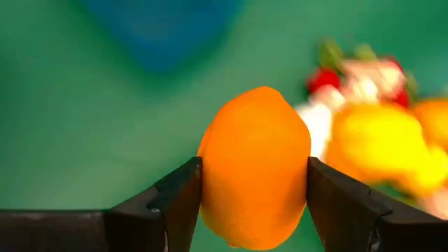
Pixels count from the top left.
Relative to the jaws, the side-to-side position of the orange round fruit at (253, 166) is 0.1 cm to the right.
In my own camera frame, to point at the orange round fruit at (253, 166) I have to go up.
